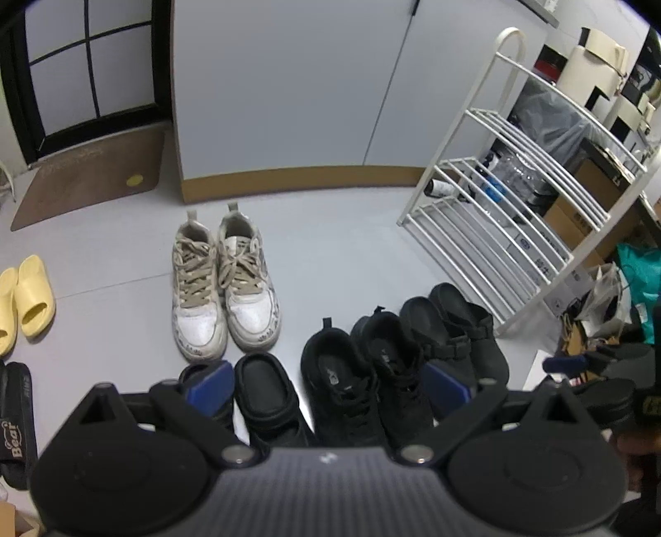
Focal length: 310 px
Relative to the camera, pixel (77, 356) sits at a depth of 45.3 cm.
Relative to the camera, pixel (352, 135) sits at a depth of 70.2 cm.
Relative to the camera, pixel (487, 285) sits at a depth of 77.4 cm.
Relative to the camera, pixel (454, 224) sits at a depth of 88.8 cm.
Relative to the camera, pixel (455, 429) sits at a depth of 6.9 cm.
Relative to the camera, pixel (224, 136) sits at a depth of 58.7 cm.
